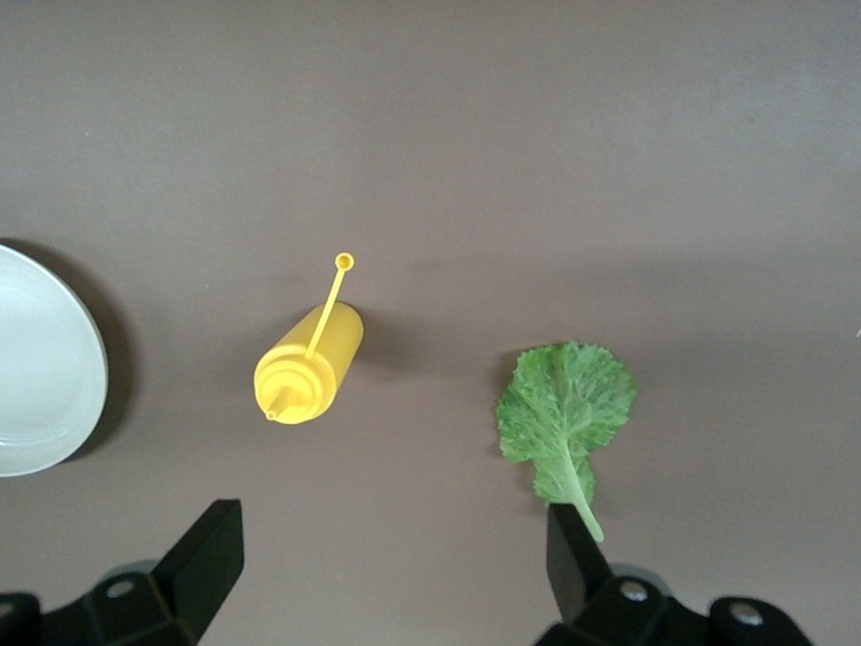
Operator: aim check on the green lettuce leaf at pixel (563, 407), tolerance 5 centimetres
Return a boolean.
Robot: false
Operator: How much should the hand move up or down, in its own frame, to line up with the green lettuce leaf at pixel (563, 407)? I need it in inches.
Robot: 1.5 inches down
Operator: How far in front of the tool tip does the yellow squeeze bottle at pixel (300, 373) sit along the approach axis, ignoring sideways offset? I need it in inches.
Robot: 5.0 inches
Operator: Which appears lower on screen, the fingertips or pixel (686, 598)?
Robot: pixel (686, 598)
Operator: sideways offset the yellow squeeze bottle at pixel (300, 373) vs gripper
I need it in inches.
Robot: 2.4 inches left
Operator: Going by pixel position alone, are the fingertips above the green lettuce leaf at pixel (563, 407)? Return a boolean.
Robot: false
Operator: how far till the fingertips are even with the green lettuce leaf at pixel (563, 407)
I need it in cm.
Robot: 26.6 centimetres
